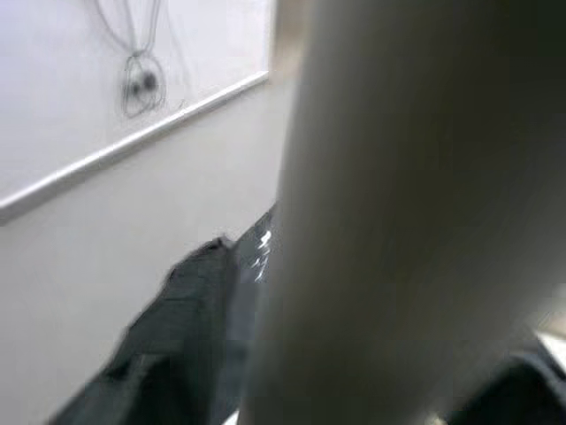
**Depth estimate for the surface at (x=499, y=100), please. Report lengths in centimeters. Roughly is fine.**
4 centimeters

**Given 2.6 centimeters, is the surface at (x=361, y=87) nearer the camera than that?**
no

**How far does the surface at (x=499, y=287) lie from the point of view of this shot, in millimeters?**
50 millimeters

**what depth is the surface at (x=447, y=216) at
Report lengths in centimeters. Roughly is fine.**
5 centimeters

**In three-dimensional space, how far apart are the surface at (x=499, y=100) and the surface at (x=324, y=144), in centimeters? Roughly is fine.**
2 centimeters

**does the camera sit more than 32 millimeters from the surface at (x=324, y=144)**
yes

